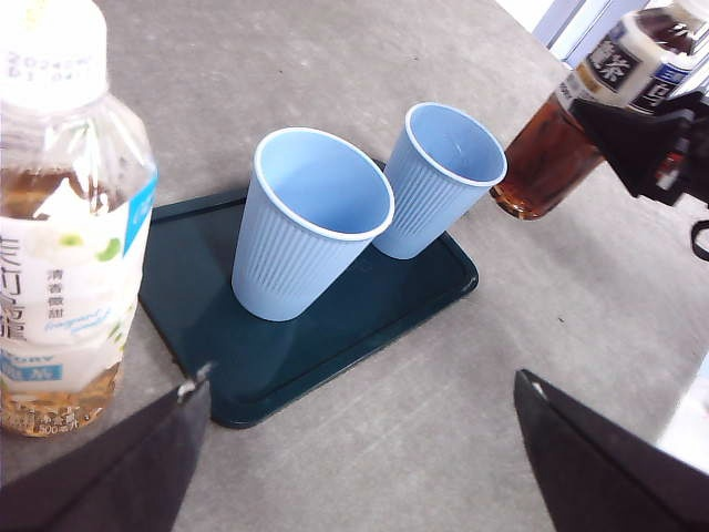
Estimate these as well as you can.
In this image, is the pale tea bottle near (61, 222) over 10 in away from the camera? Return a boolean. false
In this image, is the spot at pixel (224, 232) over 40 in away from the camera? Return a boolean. false
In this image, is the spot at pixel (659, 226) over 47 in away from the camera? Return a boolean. false
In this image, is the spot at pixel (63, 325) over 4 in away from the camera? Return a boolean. true
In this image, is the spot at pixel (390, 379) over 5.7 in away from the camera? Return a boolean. true
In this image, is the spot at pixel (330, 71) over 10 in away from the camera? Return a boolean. true
